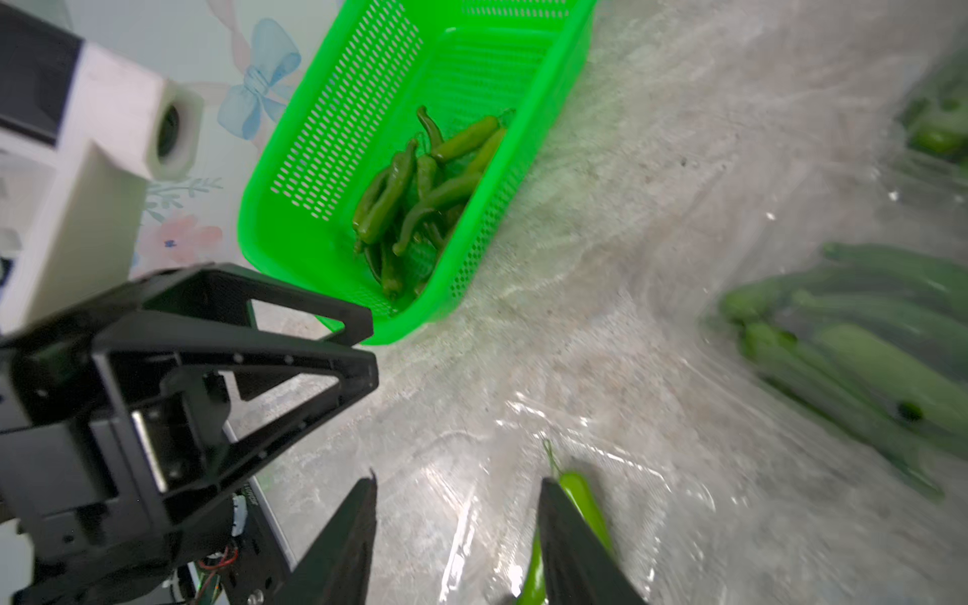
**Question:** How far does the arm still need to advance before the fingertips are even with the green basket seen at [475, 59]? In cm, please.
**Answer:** 40.4

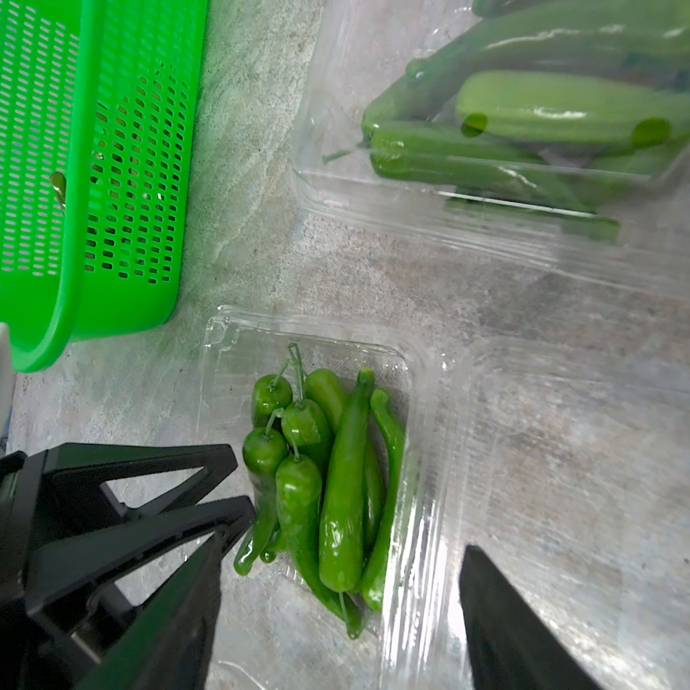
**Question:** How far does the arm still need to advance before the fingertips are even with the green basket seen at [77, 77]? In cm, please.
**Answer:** 19.4

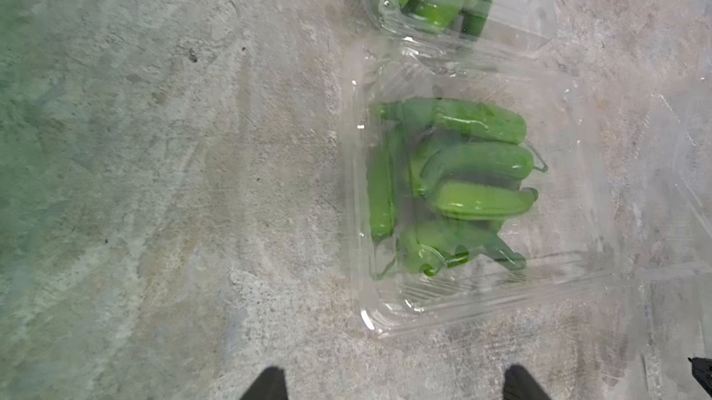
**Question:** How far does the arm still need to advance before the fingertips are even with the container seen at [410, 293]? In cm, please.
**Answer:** 11.5

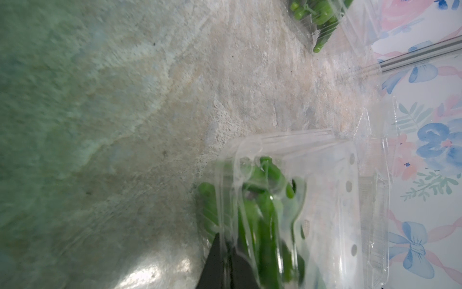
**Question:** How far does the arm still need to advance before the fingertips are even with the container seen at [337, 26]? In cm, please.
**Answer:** 19.5

